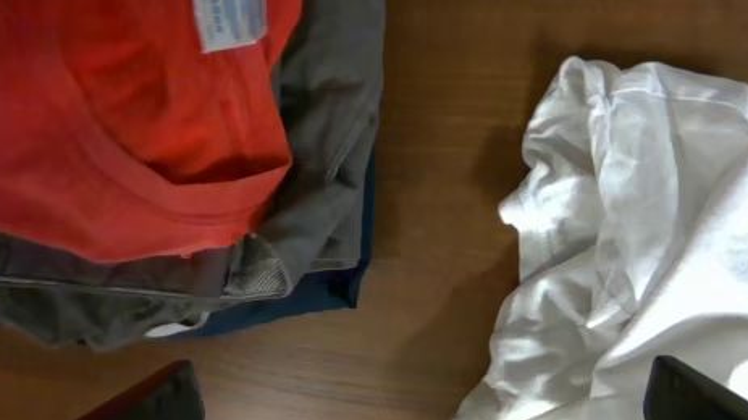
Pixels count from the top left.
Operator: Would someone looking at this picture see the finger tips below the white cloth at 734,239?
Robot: Yes.
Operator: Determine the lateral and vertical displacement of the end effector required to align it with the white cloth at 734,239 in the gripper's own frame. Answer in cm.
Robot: Aligning the claw with the white cloth at 734,239 in the tool frame takes 14.7 centimetres to the right and 5.4 centimetres down.
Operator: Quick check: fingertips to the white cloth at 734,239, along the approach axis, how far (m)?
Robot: Approximately 0.145 metres.
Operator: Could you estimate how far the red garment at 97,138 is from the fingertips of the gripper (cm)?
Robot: Around 22.2 centimetres to the red garment at 97,138.
